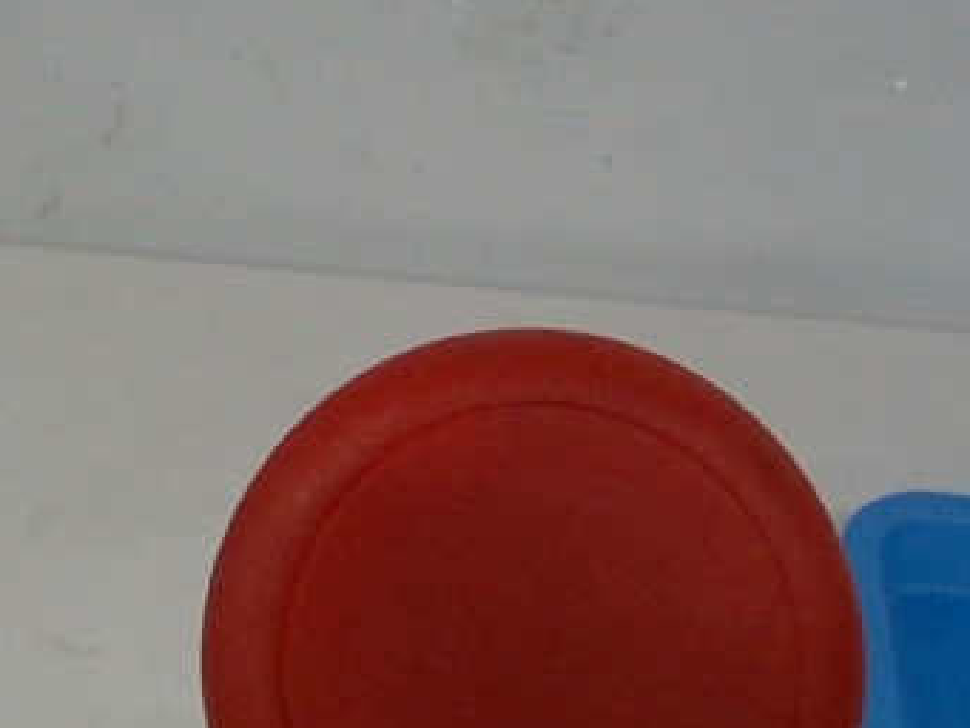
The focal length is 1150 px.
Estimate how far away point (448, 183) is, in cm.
60.6
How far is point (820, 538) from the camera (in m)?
0.065
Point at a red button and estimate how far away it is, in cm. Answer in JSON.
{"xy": [536, 627], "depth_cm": 6.3}
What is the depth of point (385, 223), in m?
0.624
